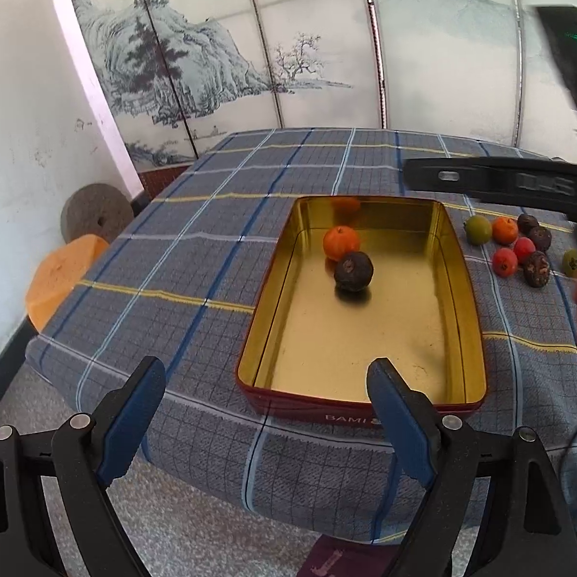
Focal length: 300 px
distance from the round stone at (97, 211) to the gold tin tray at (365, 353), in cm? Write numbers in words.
One hundred sixty-two centimetres

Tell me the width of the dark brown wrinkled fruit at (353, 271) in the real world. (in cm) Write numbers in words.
Four centimetres

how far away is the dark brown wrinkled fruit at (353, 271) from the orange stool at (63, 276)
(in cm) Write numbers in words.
Eighty-two centimetres

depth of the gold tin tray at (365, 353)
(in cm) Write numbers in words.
Twenty-three centimetres

